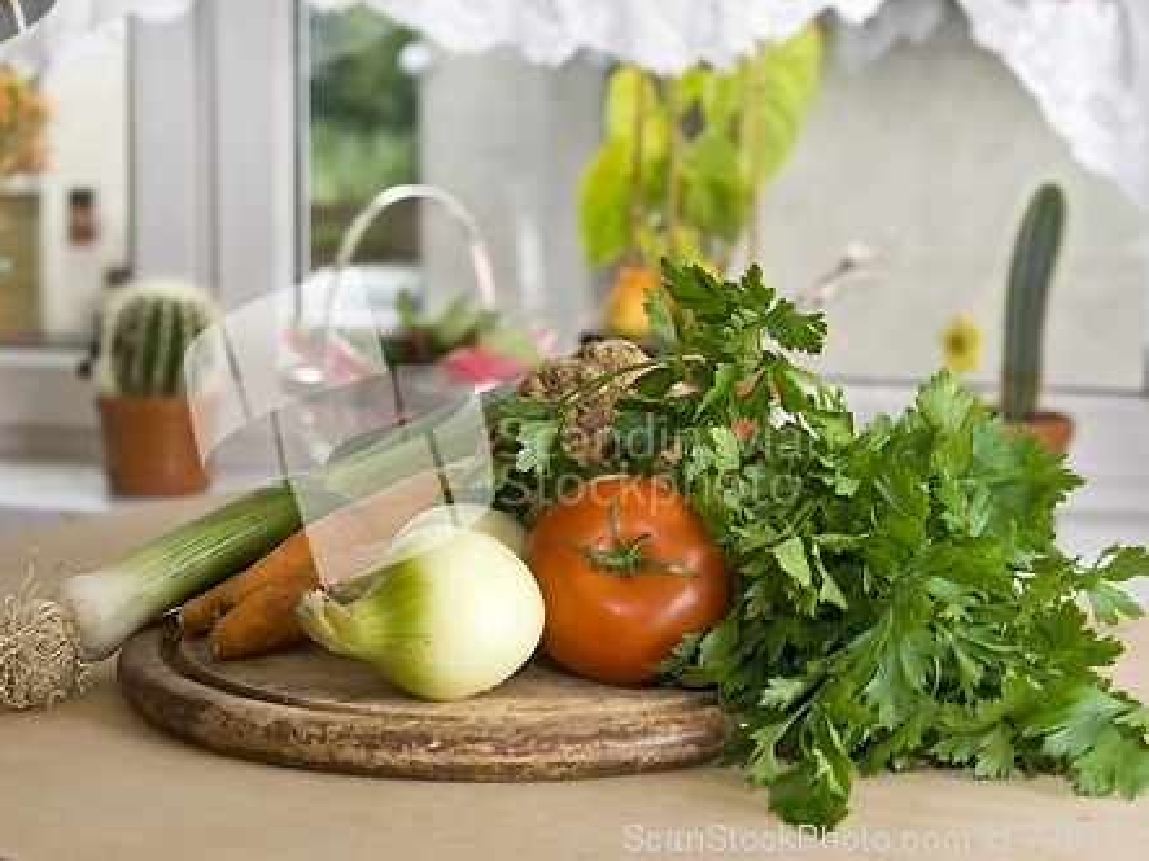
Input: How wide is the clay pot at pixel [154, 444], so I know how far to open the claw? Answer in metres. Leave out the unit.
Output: 0.092
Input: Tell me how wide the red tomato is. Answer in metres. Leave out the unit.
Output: 0.080
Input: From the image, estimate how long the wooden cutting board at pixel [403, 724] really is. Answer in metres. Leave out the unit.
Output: 0.228
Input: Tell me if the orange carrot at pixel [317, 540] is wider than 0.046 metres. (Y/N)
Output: N
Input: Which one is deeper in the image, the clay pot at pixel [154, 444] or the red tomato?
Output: clay pot
